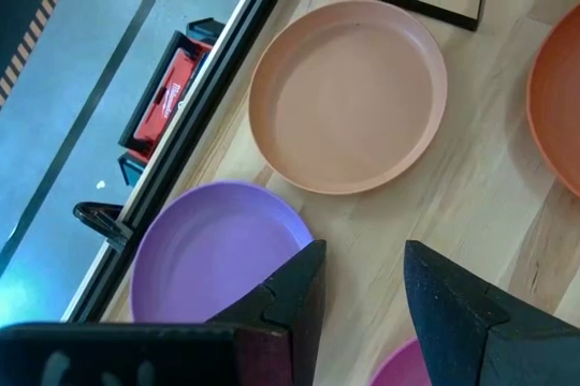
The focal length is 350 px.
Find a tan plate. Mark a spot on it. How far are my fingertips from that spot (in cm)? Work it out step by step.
Where the fingertips would meet: at (370, 256), depth ~ 11.0 cm
Tan plate: at (350, 95), depth ~ 33.6 cm
Ahead = object depth - fingertip depth = 33.6 - 11.0 = 22.6 cm
Right of the fingertips ~ 0.2 cm
Down from the fingertips ~ -11.6 cm
Distance = sqrt(ahead**2 + right**2 + down**2) = sqrt(22.6**2 + 0.2**2 + (-11.6)**2) = 25.4 cm
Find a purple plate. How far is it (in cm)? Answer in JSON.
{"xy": [212, 252], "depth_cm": 34.3}
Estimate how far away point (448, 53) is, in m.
0.319
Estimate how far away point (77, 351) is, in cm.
3.5
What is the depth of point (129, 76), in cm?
160.1
